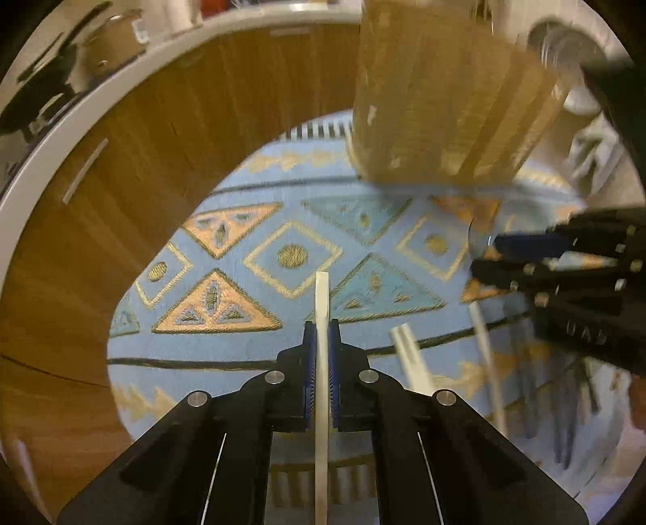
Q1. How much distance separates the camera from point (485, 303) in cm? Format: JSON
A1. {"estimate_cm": 14.8}

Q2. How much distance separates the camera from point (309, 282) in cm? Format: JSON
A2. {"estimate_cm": 15.2}

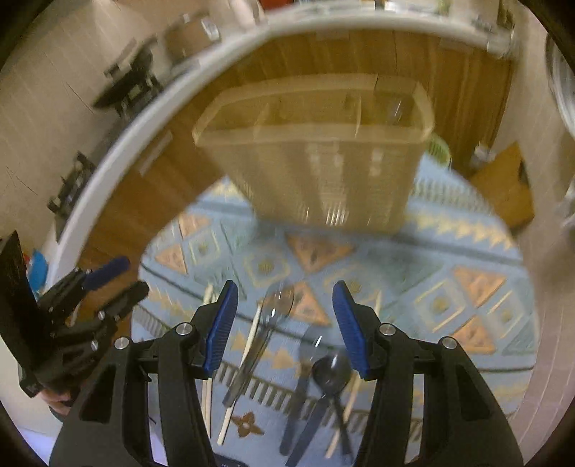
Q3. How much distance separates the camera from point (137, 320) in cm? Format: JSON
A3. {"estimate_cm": 28.5}

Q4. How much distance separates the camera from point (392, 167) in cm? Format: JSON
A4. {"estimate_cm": 13.7}

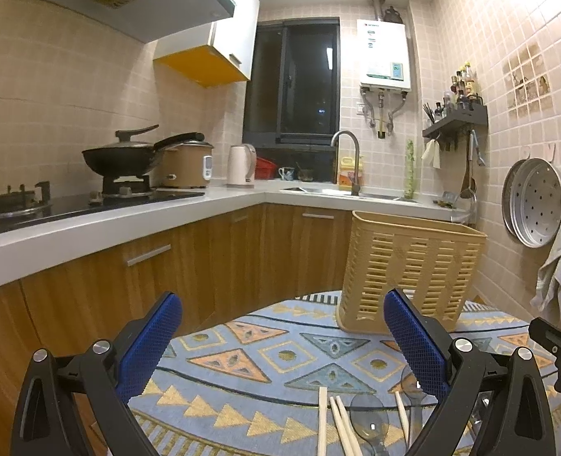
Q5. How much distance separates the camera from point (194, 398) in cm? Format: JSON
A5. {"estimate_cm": 17.6}

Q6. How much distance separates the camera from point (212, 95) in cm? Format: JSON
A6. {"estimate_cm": 146.8}

